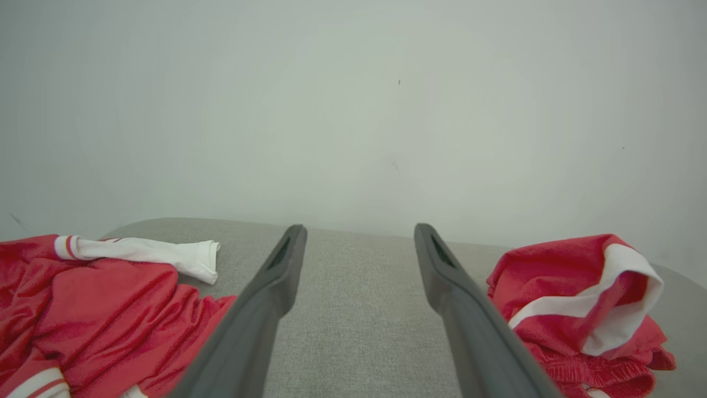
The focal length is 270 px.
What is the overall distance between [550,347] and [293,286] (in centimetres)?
23.0

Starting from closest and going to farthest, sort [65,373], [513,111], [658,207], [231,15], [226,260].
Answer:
[65,373] → [226,260] → [231,15] → [513,111] → [658,207]

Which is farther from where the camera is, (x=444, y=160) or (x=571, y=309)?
(x=444, y=160)

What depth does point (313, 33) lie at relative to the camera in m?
0.491

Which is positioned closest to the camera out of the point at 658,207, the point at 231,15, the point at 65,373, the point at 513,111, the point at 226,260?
the point at 65,373

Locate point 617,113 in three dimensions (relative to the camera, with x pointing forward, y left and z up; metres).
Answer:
(0.576, -0.581, 0.169)

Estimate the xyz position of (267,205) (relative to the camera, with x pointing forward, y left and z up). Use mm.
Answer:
(615, 191, -35)

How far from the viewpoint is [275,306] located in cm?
7.6

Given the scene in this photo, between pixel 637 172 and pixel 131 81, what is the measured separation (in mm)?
1128

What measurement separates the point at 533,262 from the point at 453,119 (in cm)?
37.7

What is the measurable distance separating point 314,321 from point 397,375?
0.085 meters

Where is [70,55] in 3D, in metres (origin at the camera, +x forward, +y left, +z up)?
(0.477, 0.521, 0.251)

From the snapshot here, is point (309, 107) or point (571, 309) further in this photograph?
point (309, 107)

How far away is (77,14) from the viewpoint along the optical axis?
1.481 ft

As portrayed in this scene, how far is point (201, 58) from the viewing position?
49.6 cm

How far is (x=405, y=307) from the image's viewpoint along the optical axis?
0.284 m

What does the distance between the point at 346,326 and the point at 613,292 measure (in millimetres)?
205

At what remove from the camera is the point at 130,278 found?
0.740 ft

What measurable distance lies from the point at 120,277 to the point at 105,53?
0.487 metres

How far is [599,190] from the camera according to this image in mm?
647

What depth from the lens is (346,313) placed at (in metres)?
0.267

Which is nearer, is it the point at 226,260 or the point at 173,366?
the point at 173,366

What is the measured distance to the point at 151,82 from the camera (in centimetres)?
50.5
